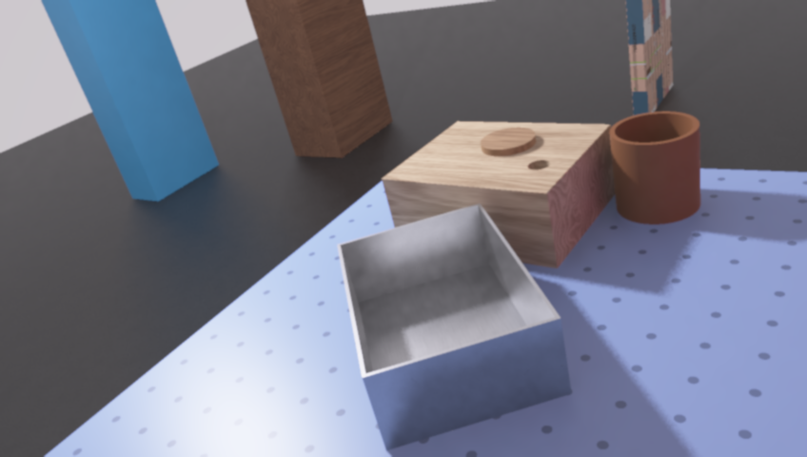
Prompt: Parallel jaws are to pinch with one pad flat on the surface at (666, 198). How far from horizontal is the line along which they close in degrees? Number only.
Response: 0

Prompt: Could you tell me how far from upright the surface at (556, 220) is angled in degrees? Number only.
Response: 0

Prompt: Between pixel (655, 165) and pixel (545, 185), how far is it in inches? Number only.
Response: 3.5

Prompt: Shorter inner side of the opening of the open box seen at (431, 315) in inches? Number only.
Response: 4.3

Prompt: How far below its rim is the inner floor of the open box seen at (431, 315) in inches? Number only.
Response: 2.1

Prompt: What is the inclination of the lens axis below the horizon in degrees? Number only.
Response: 27

